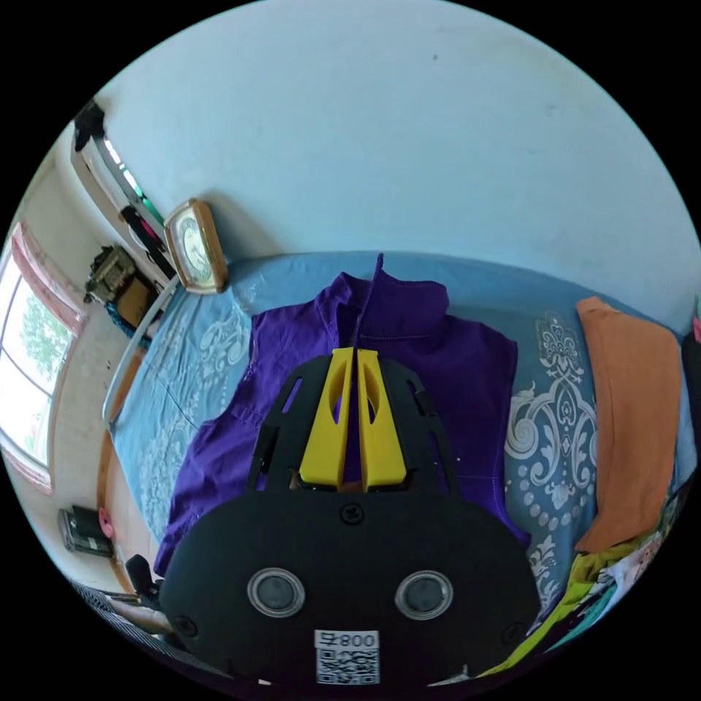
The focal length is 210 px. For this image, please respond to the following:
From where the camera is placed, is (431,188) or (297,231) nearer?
(431,188)

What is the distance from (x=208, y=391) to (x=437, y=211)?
0.706m

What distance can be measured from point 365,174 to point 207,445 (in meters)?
0.682

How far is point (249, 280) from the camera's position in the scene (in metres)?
0.636

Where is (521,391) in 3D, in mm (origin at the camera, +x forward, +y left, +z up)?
(266, -275, -58)

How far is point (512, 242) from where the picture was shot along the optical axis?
323 mm

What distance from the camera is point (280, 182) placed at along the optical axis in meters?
0.405

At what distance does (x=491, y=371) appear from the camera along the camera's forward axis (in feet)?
0.882

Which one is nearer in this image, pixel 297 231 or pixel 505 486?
pixel 505 486

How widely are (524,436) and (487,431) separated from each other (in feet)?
0.241

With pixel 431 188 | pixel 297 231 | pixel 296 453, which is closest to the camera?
pixel 296 453

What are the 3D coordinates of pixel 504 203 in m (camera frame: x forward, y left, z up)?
(0.264, -0.291, 0.293)

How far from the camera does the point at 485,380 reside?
0.871 feet

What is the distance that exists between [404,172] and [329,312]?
1.095ft

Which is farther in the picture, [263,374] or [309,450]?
[263,374]

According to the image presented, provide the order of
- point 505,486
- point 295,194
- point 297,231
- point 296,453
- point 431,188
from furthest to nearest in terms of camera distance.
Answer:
point 297,231 > point 295,194 > point 431,188 > point 505,486 > point 296,453

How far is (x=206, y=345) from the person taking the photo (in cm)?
55.8

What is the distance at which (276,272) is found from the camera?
0.605m

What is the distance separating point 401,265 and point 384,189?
0.597 feet

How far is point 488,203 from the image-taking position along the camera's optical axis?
282mm

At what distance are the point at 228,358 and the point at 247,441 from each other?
256 millimetres

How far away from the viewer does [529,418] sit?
0.244 metres

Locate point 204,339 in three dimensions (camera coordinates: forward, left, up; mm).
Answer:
(580, 501, 54)
